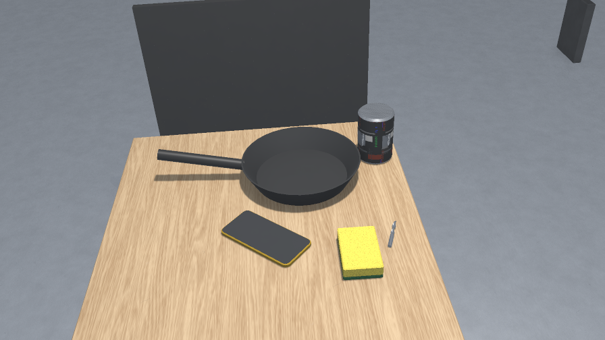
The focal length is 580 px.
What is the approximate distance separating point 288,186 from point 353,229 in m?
0.20

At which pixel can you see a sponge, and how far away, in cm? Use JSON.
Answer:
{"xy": [359, 253], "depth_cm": 96.6}

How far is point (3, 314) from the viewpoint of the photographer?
175.2cm

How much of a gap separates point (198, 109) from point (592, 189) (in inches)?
57.32

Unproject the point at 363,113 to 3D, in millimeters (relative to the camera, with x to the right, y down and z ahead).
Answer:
(123, -114, 1170)

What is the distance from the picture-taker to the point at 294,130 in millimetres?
1260

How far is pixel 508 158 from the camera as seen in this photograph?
7.542 feet

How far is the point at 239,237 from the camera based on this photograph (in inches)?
40.78

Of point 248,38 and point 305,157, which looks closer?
point 305,157

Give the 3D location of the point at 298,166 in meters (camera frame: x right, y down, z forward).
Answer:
(-0.008, -0.006, 1.212)

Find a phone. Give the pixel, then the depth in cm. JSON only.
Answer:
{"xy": [267, 238], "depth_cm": 103.1}

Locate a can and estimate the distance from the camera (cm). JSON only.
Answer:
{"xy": [375, 133], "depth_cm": 116.5}

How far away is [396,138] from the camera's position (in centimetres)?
244.7

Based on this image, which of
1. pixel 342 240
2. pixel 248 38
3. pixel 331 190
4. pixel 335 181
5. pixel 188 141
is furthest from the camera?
pixel 248 38

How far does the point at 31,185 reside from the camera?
2285 mm

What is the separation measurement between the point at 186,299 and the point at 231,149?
0.43 meters

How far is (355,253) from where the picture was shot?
0.97 metres

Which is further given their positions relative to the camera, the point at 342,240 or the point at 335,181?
the point at 335,181

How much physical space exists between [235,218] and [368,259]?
0.27m

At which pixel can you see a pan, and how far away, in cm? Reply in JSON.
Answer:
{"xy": [290, 164], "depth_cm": 122.1}

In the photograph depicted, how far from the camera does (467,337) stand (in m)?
1.61
